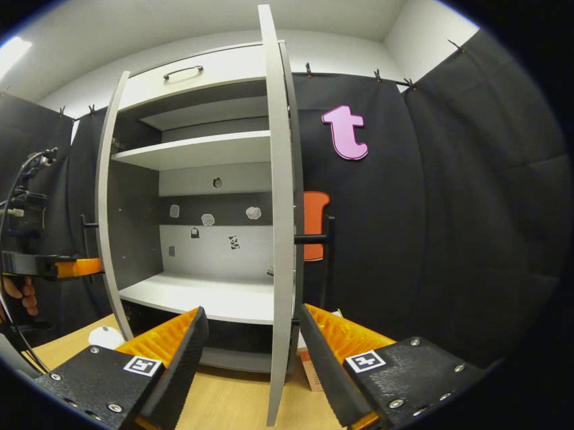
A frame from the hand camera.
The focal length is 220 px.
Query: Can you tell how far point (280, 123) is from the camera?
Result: Around 147 millimeters.
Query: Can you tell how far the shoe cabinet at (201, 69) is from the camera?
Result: Around 385 millimeters.
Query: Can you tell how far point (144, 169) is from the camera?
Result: Around 579 millimeters.
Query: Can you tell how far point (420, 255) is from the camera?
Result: Around 751 millimeters.
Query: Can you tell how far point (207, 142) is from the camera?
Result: Around 382 millimeters.
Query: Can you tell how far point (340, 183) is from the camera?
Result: Around 797 millimeters.
